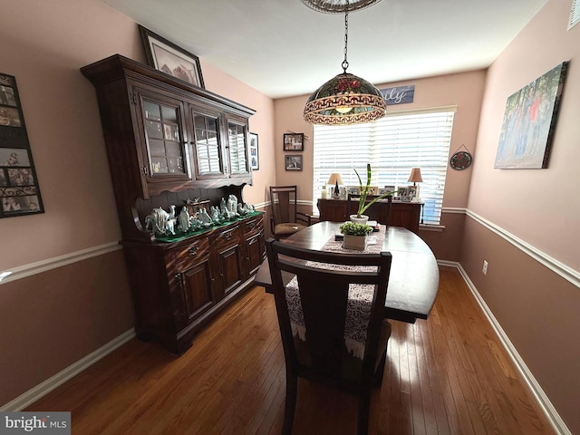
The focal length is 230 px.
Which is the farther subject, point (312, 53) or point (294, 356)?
point (312, 53)

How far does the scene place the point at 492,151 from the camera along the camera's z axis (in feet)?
7.75

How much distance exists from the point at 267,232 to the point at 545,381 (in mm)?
3327

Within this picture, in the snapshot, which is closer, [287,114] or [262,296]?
[262,296]

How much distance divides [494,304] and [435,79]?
8.91ft

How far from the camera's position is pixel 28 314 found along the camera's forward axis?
136 centimetres

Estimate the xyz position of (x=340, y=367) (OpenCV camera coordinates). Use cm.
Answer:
(23, 68, 103)

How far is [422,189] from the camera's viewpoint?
3.24 metres

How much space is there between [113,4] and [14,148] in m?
1.20

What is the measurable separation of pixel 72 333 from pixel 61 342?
0.07 meters

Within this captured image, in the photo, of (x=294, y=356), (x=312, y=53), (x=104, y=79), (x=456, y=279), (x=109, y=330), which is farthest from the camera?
(x=456, y=279)

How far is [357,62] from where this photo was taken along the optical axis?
8.23 feet

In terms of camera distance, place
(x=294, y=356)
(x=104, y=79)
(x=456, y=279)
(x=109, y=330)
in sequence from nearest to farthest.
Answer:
(x=294, y=356) < (x=104, y=79) < (x=109, y=330) < (x=456, y=279)

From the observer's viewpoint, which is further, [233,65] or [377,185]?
[377,185]

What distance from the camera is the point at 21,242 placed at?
4.32 feet

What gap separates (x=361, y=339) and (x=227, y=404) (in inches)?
39.4

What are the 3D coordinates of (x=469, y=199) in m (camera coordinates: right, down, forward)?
(2.34, -0.23, 2.95)

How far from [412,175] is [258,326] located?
2.62 m

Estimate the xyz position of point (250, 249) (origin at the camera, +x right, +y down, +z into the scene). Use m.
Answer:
(-0.45, 0.37, 2.60)

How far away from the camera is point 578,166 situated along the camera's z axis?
4.06 feet

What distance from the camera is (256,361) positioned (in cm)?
170

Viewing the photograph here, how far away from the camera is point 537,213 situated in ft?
5.08

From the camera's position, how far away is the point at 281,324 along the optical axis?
3.43 feet
